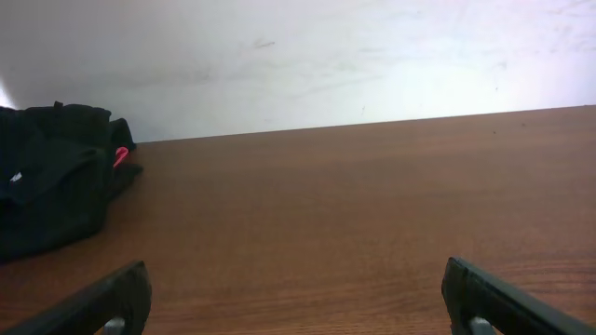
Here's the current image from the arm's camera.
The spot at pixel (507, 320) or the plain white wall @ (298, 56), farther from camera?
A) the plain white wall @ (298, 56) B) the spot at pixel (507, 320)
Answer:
A) the plain white wall @ (298, 56)
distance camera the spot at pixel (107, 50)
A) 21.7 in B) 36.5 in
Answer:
A) 21.7 in
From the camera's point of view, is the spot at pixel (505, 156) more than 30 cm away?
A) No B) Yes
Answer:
B) Yes
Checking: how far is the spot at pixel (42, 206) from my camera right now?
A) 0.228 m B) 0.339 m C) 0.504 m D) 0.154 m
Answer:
B) 0.339 m
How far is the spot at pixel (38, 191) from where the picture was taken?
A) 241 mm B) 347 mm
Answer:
B) 347 mm
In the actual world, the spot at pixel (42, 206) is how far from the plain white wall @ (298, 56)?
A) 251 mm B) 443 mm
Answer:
B) 443 mm
